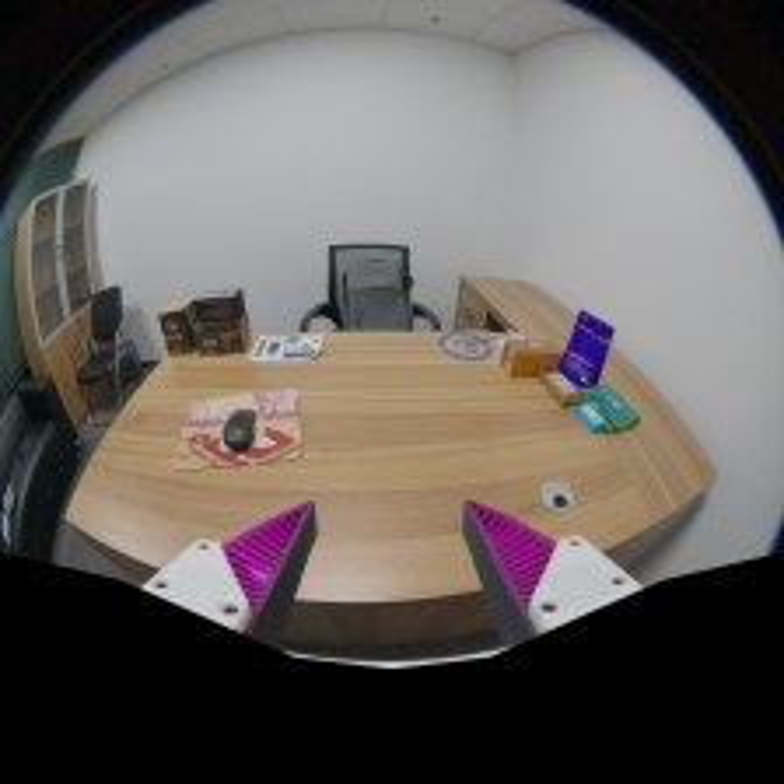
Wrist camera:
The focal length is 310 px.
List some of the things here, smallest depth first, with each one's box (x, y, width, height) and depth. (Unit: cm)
1. mouse pad: [175, 388, 126, 81], 48.7 cm
2. black computer mouse: [224, 410, 32, 42], 50.8 cm
3. blue packet: [574, 402, 32, 28], 58.4 cm
4. green packet: [581, 385, 59, 45], 63.1 cm
5. black brown box: [192, 287, 53, 39], 69.3 cm
6. black brown box: [158, 301, 38, 56], 69.7 cm
7. blue packet: [560, 312, 56, 76], 70.3 cm
8. black brown box: [500, 340, 64, 38], 72.0 cm
9. black brown box: [192, 312, 60, 45], 73.2 cm
10. paper booklet: [248, 336, 74, 24], 80.2 cm
11. black office chair: [301, 245, 140, 87], 140.8 cm
12. wooden cabinet: [455, 276, 56, 56], 143.1 cm

